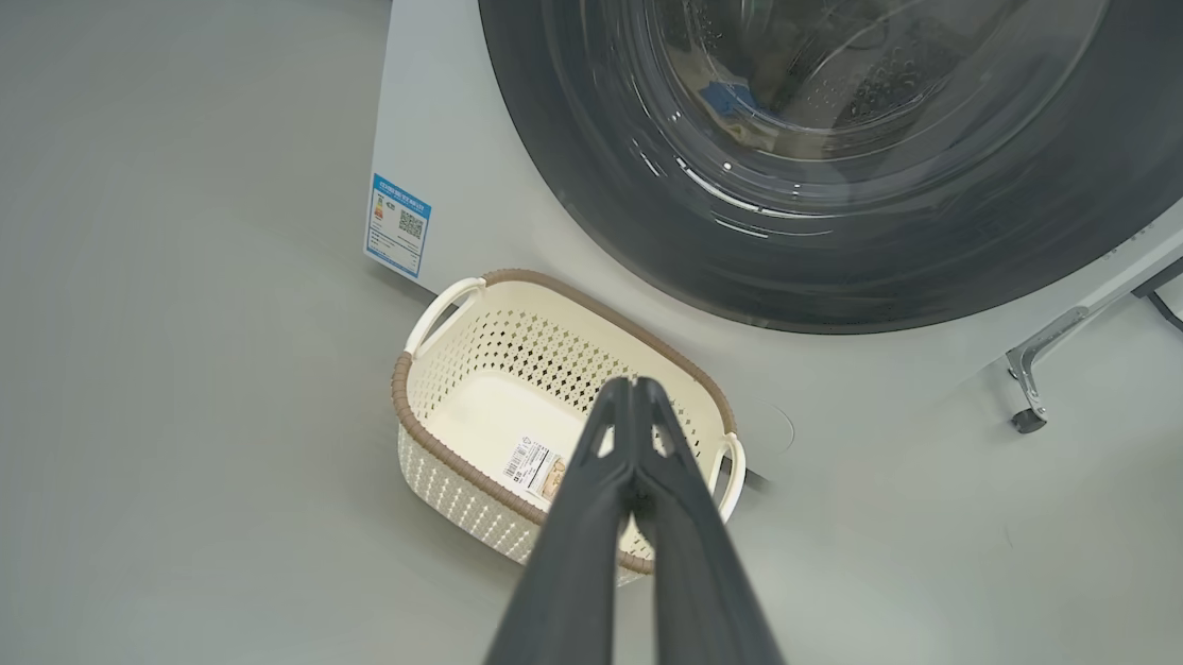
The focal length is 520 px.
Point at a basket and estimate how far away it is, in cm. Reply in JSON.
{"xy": [498, 381], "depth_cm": 58.4}
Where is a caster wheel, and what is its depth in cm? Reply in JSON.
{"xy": [1027, 422], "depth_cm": 106.7}
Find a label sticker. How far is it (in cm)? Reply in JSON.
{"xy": [399, 215], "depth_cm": 54.2}
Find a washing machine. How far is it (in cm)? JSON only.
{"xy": [852, 153], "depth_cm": 40.1}
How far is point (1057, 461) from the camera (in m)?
1.046
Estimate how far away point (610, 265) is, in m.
0.503
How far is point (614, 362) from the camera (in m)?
0.561
